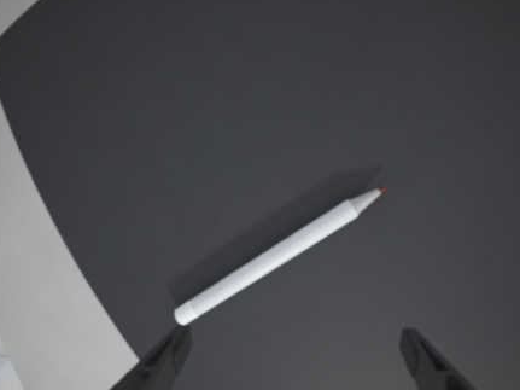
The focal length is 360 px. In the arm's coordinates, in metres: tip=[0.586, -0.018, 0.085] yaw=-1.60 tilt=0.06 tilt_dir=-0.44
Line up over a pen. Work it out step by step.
Pen: at (275, 256)
Going straight down, the gripper lands at: (293, 261)
Offset right in the picture ≈ -0.010 m
Offset up in the picture ≈ 0.007 m
Picture right, in the arm's axes = (cos(yaw), sin(yaw)) = (cos(-1.60), sin(-1.60)) = (-0.029, -1.000)
Picture up, in the arm's axes = (-sin(yaw), cos(yaw)) = (1.000, -0.029)
Move = offset right × picture right + offset up × picture up = -0.010 × (-0.029, -1.000) + 0.007 × (1.000, -0.029) = (0.007, 0.010) m
New position = tip + move = (0.586, -0.018) + (0.007, 0.010) = (0.593, -0.008) m
Distance to move = √(0.007² + 0.010²) = 0.012 m
Already lined up (within 0.02 m)? 0.012 < 0.02, so yes
